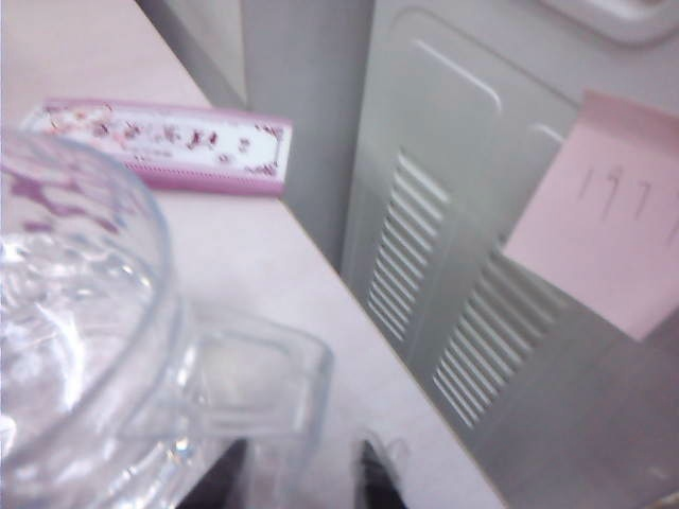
<question>Give the 3D distance separating the handle seen at (254, 386) and the spot at (258, 351).</question>
<answer>I'd say 0.014 m.</answer>
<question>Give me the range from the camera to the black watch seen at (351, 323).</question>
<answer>This image doesn't seem to have a black watch in it.</answer>
<question>depth of the spot at (608, 414)</question>
<answer>That's 0.243 m.</answer>
